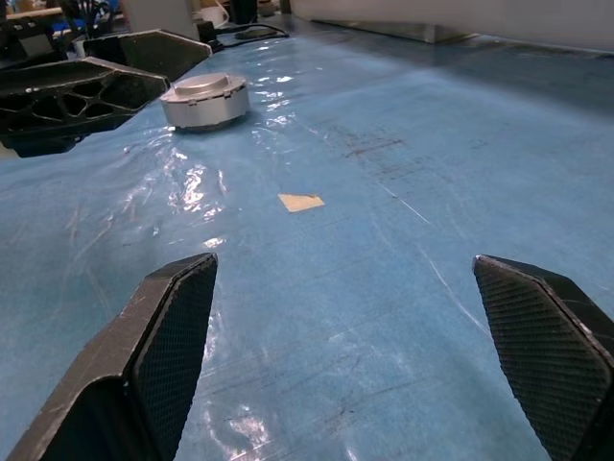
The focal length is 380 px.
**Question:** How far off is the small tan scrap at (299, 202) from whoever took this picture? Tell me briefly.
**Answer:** 25.5cm or so.

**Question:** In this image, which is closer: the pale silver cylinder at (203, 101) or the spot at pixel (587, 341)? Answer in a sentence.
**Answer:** The spot at pixel (587, 341) is nearer.

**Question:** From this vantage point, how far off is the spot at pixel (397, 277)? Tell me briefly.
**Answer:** Somewhere near 18.6cm.

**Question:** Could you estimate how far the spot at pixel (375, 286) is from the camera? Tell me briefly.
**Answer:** 18.3cm, roughly.

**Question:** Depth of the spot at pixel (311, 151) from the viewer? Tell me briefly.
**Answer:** Close to 32.0cm.

